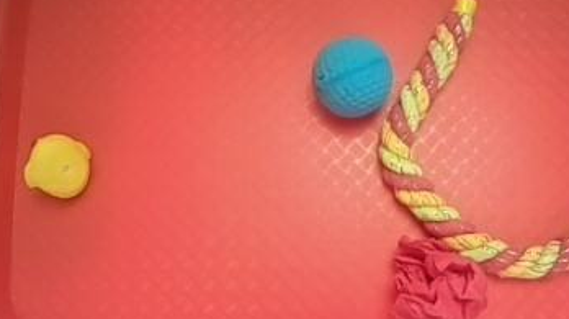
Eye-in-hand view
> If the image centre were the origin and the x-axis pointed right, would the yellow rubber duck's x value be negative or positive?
Negative.
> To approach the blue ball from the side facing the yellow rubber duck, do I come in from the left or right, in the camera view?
Left.
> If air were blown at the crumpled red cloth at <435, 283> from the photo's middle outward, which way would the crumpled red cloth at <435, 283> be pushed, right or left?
Right.
